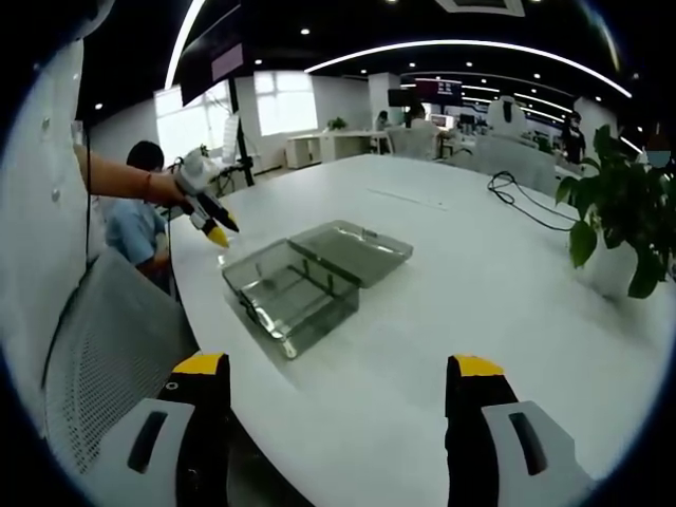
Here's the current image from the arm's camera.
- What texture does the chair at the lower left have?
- Mesh with small holes
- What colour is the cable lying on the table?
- Black
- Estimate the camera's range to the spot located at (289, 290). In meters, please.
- The spot located at (289, 290) is at a depth of 0.314 meters.
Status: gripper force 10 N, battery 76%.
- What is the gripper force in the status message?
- 10 N
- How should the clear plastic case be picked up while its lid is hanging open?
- Grip the base, not the lid
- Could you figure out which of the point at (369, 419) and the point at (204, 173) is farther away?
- When the point at (369, 419) and the point at (204, 173) are compared by camera distance, the farther is the point at (204, 173).
